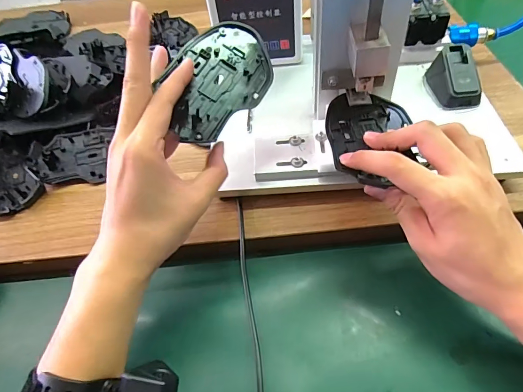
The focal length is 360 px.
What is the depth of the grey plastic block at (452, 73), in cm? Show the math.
Opposite edges: (452, 43), (452, 109)
Actual size ≈ 7.1 cm
Apparent size = 109 - 43 = 66 px
Distance from the camera = focal length · actual size / apparent size = 360 · 7.1 / 66 = 38.7 cm
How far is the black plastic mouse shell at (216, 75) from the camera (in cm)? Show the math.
Opposite edges: (169, 128), (266, 45)
Actual size ≈ 10.6 cm
Apparent size = √((266 - 169)² + (128 - 45)²) = 128 px
Distance from the camera = focal length · actual size / apparent size = 360 · 10.6 / 128 = 29.8 cm
